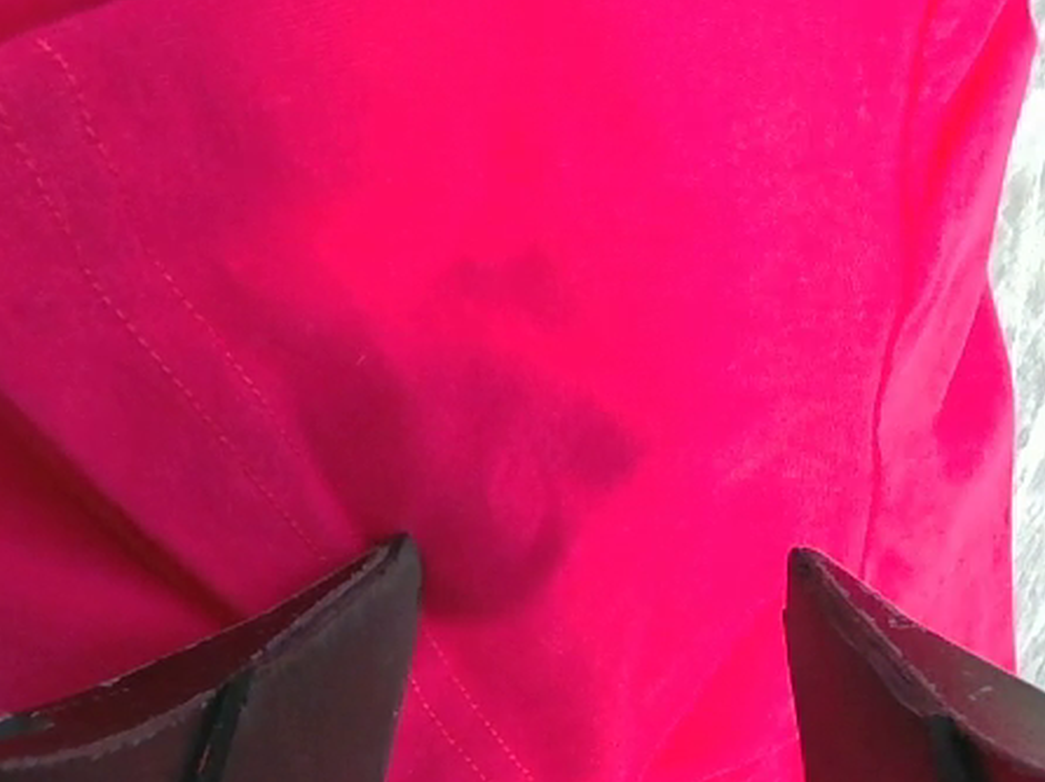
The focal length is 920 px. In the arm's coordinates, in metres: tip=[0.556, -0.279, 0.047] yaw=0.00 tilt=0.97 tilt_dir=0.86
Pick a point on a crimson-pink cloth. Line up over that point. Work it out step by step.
Crimson-pink cloth: pixel (535, 228)
Going straight down, the gripper lands at: (561, 551)
Gap right in the picture ≈ -0.008 m
Gap up in the picture ≈ 0.053 m
Picture right, in the arm's axes = (cos(yaw), sin(yaw)) = (cos(0.00), sin(0.00)) = (1.000, 0.000)
Picture up, in the arm's axes = (-sin(yaw), cos(yaw)) = (0.000, 1.000)
Move = gap right * picture right + gap up * picture up = -0.008 * (1.000, 0.000) + 0.053 * (0.000, 1.000) = (-0.008, 0.053) m
Goal = tip + move = (0.556, -0.279) + (-0.008, 0.053) = (0.548, -0.226) m
Length of the move = sqrt((-0.008)^2 + 0.053^2) = 0.054 m
Lined up before moving (within 0.02 m)? 0.054 >= 0.02, so no
